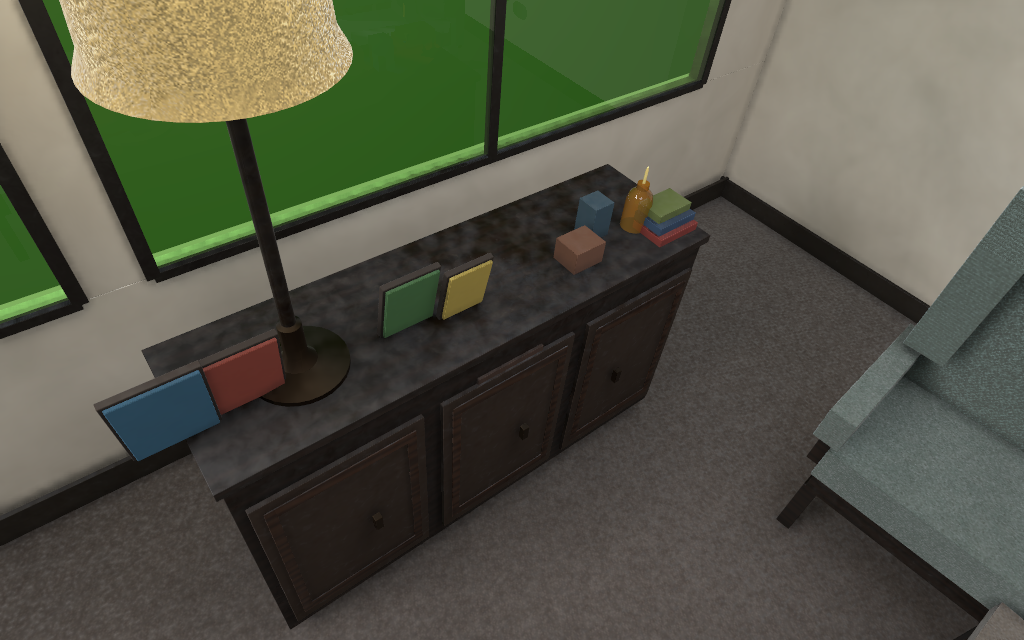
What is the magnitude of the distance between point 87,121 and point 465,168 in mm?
1302

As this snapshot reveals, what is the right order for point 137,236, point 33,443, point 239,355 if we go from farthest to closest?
point 33,443 > point 137,236 > point 239,355

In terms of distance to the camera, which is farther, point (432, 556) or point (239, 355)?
point (432, 556)

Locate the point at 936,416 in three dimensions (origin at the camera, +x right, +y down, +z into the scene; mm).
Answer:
(1509, 343, 2295)

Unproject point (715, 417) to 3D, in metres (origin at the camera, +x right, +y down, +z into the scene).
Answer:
(0.909, 0.435, 2.882)

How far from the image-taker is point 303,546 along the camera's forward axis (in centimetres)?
177.7

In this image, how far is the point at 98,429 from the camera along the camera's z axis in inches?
89.71

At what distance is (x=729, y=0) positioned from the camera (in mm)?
2971

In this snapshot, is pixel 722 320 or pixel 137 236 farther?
pixel 722 320

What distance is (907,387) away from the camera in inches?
93.69

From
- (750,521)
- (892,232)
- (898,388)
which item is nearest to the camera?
(898,388)

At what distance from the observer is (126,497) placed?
7.957 feet

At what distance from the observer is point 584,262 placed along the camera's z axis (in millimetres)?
1991

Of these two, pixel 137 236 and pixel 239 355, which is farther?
pixel 137 236

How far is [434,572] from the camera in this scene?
7.592ft

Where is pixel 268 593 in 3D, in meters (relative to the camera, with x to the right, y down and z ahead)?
(-0.839, 0.942, 2.223)

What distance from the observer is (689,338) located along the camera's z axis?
3.208 metres

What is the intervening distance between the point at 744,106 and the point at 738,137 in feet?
0.678

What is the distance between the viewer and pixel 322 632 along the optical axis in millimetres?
2149

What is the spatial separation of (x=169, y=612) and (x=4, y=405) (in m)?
0.846

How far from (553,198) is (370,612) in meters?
1.560

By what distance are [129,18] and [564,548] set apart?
2117mm

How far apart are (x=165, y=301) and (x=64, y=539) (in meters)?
0.972
